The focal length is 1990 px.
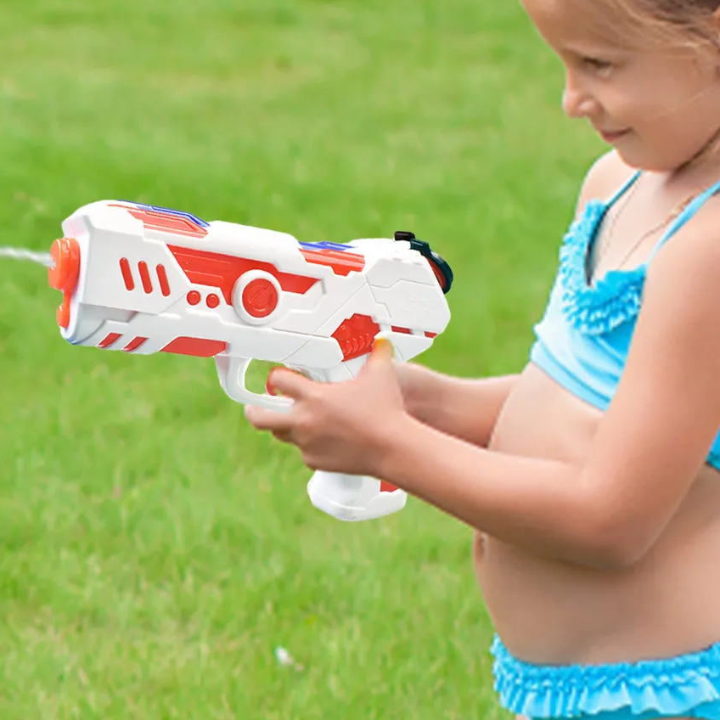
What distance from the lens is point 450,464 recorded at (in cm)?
181

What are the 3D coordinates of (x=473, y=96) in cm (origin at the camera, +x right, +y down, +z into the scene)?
(37, -86, 651)

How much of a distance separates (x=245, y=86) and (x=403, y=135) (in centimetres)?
67

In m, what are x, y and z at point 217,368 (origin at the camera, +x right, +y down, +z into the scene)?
(-0.13, 0.01, 1.81)

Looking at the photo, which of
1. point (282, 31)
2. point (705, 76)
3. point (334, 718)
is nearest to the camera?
point (705, 76)

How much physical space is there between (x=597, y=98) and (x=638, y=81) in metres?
0.04

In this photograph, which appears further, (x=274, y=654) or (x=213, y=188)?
(x=213, y=188)

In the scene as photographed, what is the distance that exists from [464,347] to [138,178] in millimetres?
1230

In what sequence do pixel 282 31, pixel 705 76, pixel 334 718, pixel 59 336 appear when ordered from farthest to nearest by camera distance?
pixel 282 31 → pixel 59 336 → pixel 334 718 → pixel 705 76

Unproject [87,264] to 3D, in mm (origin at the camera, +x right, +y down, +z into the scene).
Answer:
(-239, -84, 1760)

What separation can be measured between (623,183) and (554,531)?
0.42 meters

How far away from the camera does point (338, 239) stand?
5.05 m

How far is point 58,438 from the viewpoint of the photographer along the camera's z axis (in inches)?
163

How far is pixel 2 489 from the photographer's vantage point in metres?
3.94

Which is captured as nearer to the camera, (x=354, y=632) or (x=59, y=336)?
(x=354, y=632)

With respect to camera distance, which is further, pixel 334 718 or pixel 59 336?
pixel 59 336

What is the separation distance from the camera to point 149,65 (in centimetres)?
658

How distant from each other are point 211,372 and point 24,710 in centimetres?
142

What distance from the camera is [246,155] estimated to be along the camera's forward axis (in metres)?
5.69

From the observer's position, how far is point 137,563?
12.2 feet

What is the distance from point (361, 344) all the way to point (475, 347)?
2682mm

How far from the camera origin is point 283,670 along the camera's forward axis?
11.0ft

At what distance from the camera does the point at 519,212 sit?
543cm
